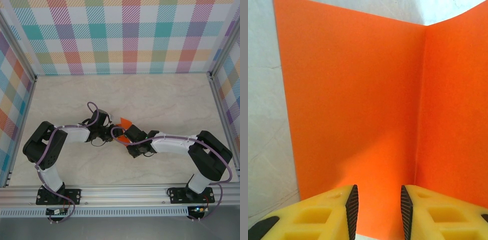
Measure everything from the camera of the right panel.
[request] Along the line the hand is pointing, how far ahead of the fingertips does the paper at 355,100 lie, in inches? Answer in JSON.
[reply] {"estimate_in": 0.9}
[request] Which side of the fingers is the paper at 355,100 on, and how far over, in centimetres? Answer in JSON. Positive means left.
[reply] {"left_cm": 1.1}
